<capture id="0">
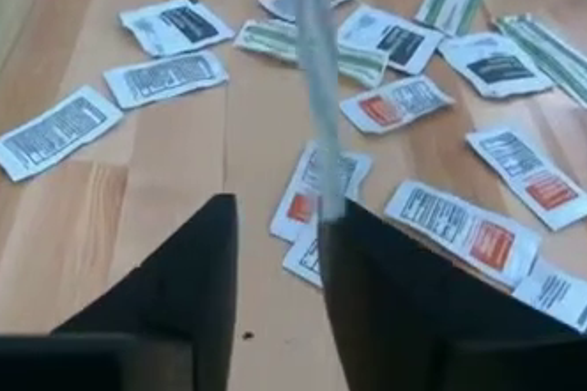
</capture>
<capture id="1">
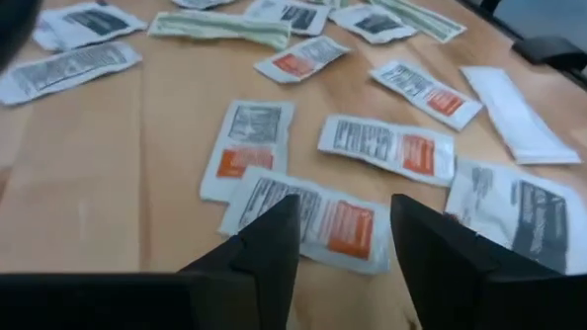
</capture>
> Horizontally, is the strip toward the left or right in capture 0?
right
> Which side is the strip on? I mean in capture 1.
left
